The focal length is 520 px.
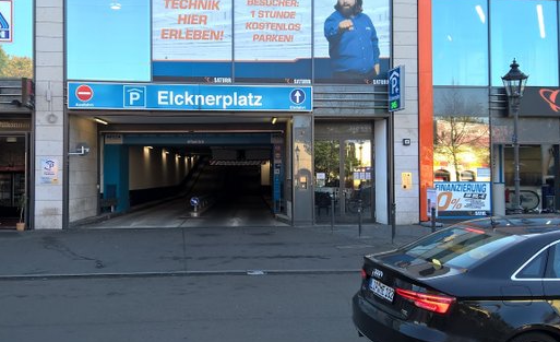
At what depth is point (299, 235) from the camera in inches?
562

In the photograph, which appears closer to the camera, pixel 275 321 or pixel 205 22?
pixel 275 321

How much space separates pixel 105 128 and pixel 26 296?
1189 centimetres

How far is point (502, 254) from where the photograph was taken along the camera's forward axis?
164 inches

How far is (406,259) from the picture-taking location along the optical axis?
4.71m

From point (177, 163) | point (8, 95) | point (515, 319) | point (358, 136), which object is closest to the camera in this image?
point (515, 319)

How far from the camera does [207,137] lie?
21.0m

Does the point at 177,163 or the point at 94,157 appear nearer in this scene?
the point at 94,157

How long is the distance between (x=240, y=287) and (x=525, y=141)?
1272 cm

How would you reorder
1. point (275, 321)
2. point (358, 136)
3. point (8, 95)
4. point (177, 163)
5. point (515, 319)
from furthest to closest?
point (177, 163)
point (358, 136)
point (8, 95)
point (275, 321)
point (515, 319)

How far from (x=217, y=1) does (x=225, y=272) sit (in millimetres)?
9376

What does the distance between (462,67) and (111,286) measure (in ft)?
43.2

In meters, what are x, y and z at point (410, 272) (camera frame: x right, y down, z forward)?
(1.05, 0.81, 4.28)

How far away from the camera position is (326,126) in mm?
17182

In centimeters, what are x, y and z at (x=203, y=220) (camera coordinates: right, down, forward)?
(-273, 175, 1864)

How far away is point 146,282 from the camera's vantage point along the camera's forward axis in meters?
8.84

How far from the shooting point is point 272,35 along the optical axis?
15936mm

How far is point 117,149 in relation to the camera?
20.5 metres

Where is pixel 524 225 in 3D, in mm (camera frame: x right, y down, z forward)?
(2132, 476, 4691)

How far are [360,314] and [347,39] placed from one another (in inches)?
507

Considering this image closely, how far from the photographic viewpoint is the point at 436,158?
16810 mm

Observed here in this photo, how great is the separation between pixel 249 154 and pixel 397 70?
15076 mm
